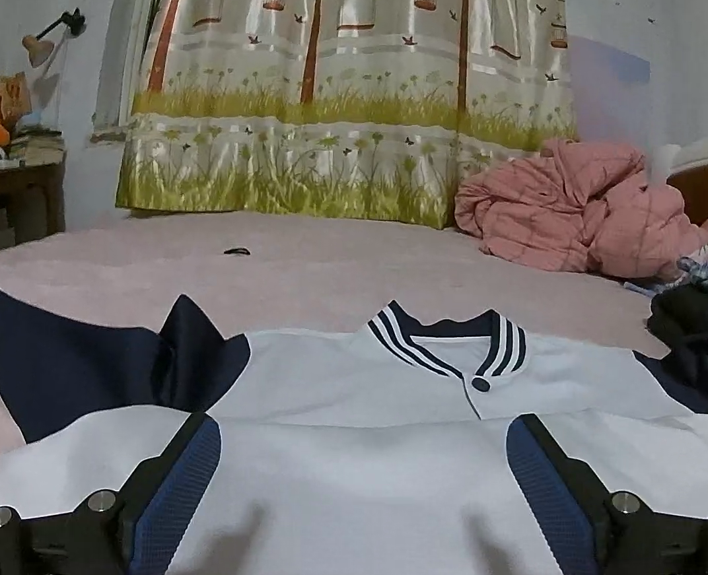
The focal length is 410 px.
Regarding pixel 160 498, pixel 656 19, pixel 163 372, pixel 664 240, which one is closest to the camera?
pixel 160 498

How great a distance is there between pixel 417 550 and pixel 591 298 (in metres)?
0.671

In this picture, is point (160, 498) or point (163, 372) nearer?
point (160, 498)

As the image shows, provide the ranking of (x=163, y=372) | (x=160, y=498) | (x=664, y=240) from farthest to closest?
1. (x=664, y=240)
2. (x=163, y=372)
3. (x=160, y=498)

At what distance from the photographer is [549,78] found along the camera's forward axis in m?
1.166

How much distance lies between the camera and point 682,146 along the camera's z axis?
1.061m

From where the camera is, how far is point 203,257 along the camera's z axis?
2.357ft

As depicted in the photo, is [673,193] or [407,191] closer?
[673,193]

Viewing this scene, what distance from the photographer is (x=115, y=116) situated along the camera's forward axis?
1.359 metres

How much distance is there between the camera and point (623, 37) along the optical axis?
110.3 cm

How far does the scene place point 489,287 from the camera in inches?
26.67

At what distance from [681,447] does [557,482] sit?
0.731 ft

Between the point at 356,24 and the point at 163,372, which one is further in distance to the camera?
the point at 356,24

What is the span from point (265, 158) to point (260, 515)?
125.9cm

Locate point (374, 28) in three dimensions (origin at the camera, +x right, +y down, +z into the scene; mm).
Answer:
(59, -839, 1115)

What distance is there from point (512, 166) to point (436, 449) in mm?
1069

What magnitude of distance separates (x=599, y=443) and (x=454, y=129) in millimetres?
1165

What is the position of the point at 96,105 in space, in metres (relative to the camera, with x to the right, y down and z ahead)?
(-1.031, -0.738, 1.262)

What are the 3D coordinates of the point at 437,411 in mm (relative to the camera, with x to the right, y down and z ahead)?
(66, 98, 306)

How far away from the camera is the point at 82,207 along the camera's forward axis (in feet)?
4.439

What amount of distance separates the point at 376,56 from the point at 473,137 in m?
0.410

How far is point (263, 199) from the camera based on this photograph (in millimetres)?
1314

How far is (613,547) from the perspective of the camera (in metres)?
0.055
